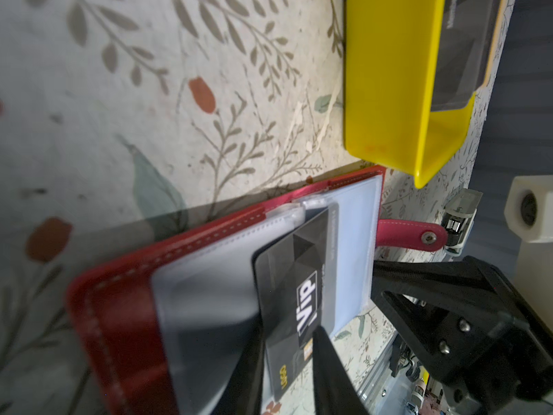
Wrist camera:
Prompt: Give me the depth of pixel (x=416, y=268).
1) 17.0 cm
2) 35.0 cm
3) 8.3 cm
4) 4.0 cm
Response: 1)

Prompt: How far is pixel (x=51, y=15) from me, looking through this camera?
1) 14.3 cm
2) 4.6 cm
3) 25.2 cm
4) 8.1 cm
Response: 2)

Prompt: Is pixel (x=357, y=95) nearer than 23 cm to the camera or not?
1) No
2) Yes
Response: 2)

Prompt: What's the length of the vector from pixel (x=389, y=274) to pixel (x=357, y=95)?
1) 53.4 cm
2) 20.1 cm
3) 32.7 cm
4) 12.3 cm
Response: 4)

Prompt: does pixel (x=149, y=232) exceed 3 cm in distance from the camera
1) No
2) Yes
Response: 2)

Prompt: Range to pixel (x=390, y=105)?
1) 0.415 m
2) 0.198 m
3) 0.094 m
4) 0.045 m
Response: 3)

